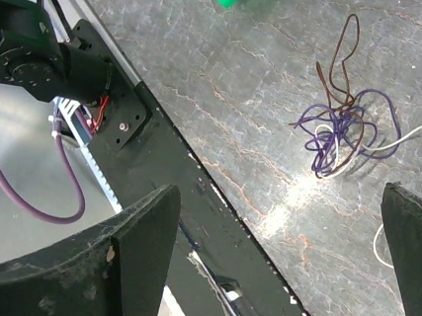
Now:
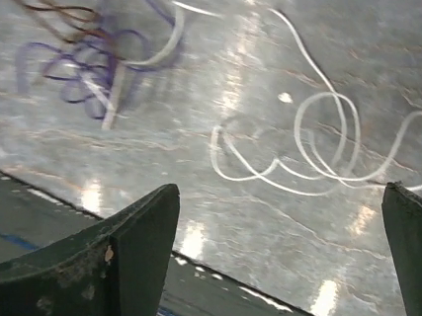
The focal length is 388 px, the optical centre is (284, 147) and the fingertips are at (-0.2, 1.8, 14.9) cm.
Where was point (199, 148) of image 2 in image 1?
[363, 224]
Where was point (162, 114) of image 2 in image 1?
[351, 186]
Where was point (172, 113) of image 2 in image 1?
[359, 189]
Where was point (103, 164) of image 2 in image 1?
[280, 196]
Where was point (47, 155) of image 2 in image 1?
[242, 168]
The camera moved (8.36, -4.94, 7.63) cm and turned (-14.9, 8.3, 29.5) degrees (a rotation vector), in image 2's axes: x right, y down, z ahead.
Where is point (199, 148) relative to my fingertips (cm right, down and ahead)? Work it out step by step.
In image 1: (363, 224)
Lens distortion: small
Corrected for the turn = (363, 224) rotated by (14.9, -8.3, -29.5) degrees = (309, 92)
Shift in x = 309 - 199 = 110 px
Pixels from centre = 309 - 284 = 25 px
Depth = (focal length * move right - pixels from centre * move ahead) / shift = (388 * 8.36 - 25 * 7.63) / 110 = (3243.68 - 190.75) / 110 = 3052.93 / 110 = 27.8 cm
Right of the camera = (x - centre x) * depth / focal length = (199 - 284) * 27.8 / 388 = -6.1 cm
Down from the camera = (y - centre y) * depth / focal length = (148 - 147) * 27.8 / 388 = 0.1 cm
From the fingertips = (right, down, depth) - fingertips = (-6.1, 0.1, 27.8) - (-0.2, 1.8, 14.9) = (-5.9, -1.7, 12.9) cm
Between the fingers? no
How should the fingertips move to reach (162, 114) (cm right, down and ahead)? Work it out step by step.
In image 1: (351, 186)
Lens distortion: small
Corrected for the turn = (351, 186) rotated by (14.9, -8.3, -29.5) degrees = (282, 65)
Shift in x = 282 - 162 = 120 px
Pixels from centre = 282 - 284 = -2 px
Depth = (focal length * move right - pixels from centre * move ahead) / shift = (388 * 8.36 - (-2) * 7.63) / 120 = (3243.68 - (-15.26)) / 120 = 3258.94 / 120 = 27.2 cm
Right of the camera = (x - centre x) * depth / focal length = (162 - 284) * 27.2 / 388 = -8.6 cm
Down from the camera = (y - centre y) * depth / focal length = (114 - 147) * 27.2 / 388 = -2.3 cm
From the fingertips = (right, down, depth) - fingertips = (-8.6, -2.3, 27.2) - (-0.2, 1.8, 14.9) = (-8.4, -4.1, 12.3) cm
Between the fingers? no
